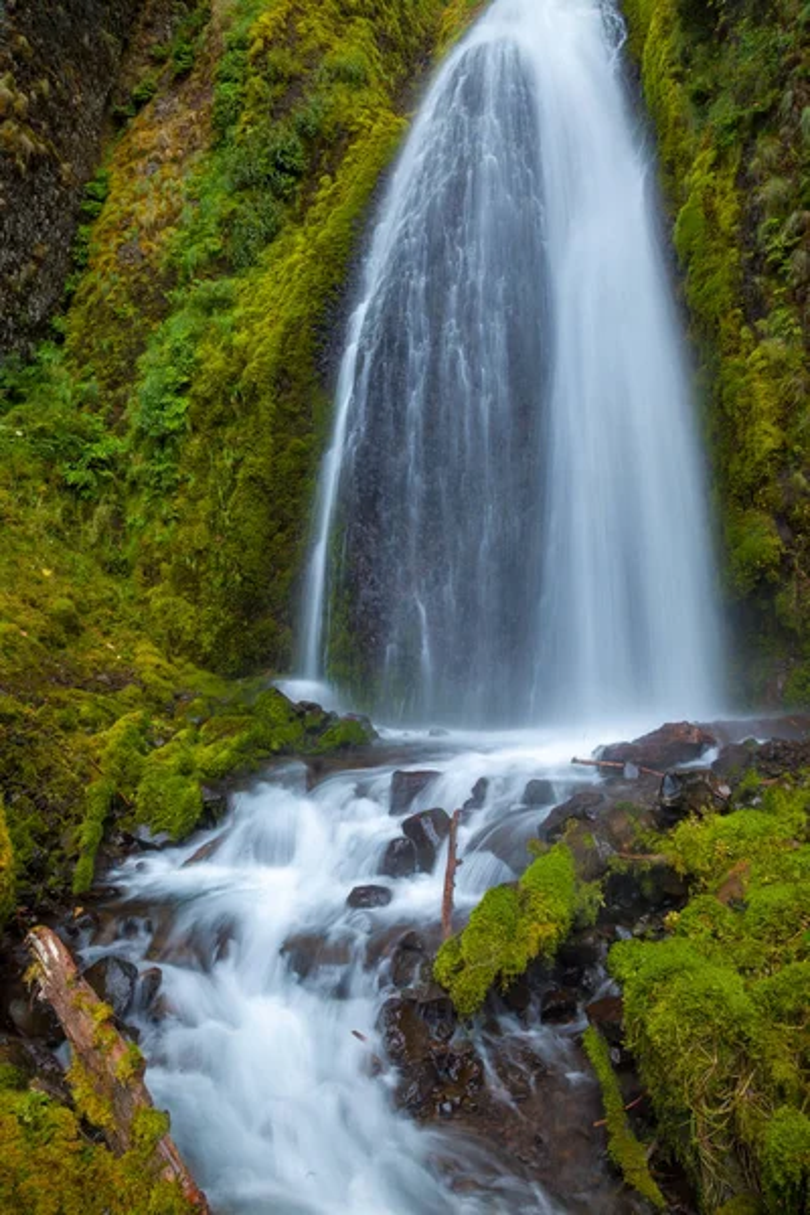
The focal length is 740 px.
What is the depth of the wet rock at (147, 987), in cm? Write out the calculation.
Opposite edges: (153, 966), (143, 1013)
True span: about 29.3 cm
Apparent span = sqrt((153 - 143)^2 + (1013 - 966)^2) = 48 px
Depth = focal length * true span / apparent span = 740 * 29.3 / 48 = 451.7 cm
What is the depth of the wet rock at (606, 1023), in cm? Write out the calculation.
Opposite edges: (611, 994), (611, 1046)
True span: about 27.2 cm
Apparent span = 1046 - 994 = 52 px
Depth = focal length * true span / apparent span = 740 * 27.2 / 52 = 387.1 cm
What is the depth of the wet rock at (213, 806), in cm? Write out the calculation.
Opposite edges: (214, 788), (212, 826)
True span: about 33.9 cm
Apparent span = sqrt((214 - 212)^2 + (826 - 788)^2) = 38 px
Depth = focal length * true span / apparent span = 740 * 33.9 / 38 = 660.2 cm
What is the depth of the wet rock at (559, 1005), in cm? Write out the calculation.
Opposite edges: (558, 987), (558, 1024)
True span: about 20.4 cm
Apparent span = 1024 - 987 = 37 px
Depth = focal length * true span / apparent span = 740 * 20.4 / 37 = 408.0 cm
